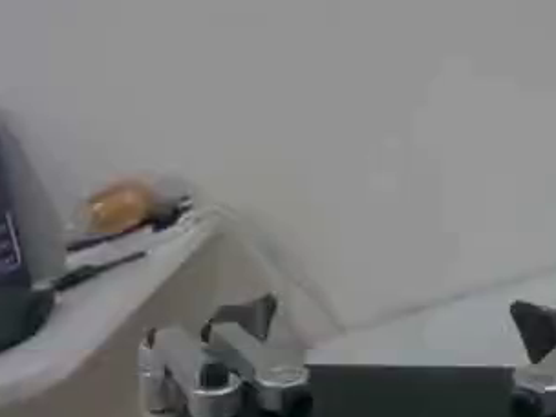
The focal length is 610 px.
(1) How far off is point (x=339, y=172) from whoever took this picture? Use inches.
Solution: 29.5in.
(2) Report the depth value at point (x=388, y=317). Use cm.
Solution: 79.2cm.
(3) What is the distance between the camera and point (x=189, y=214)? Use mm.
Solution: 773mm.
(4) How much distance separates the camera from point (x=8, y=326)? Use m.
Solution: 0.619m.
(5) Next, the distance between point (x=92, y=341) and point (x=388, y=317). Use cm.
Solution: 39.0cm.
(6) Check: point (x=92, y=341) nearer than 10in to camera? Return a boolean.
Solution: False
